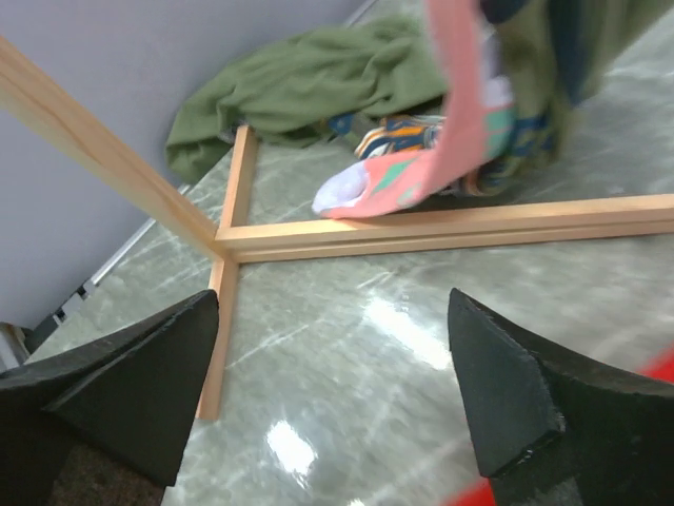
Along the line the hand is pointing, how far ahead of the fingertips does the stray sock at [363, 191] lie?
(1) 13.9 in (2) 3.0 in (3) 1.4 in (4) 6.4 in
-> 4
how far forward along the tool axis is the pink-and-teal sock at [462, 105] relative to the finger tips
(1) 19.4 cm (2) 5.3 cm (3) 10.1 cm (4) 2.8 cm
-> 3
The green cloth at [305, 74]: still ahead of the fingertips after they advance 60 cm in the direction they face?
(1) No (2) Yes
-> 1
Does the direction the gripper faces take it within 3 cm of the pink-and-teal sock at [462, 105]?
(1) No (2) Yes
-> 1
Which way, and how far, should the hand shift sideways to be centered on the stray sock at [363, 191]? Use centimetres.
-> 1.9 cm right.
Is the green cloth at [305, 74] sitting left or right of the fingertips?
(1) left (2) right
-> 1
